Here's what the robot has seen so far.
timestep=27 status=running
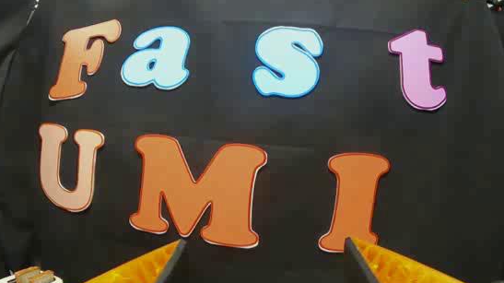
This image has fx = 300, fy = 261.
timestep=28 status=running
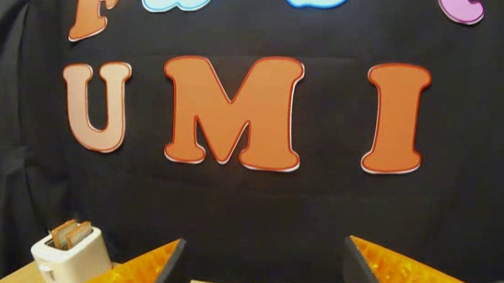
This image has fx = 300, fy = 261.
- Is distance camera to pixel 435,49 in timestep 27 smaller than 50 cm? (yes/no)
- No
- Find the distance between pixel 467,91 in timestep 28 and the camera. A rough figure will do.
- Roughly 59 cm from the viewpoint.
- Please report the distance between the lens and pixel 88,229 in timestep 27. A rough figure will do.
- It's 76 cm away.
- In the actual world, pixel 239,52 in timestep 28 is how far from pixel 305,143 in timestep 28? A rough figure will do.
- Around 29 cm.
